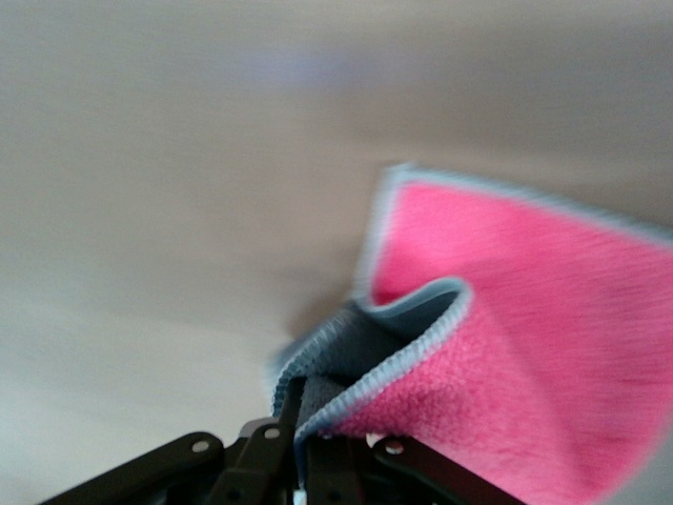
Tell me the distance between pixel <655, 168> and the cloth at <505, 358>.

3.4 inches

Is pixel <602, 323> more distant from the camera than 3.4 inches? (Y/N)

Y

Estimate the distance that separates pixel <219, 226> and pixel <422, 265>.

3.5 inches

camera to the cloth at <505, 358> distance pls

6.5 inches

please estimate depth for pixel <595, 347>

6.6 inches

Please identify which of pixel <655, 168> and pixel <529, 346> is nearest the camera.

pixel <655, 168>

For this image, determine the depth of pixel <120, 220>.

7.4 inches

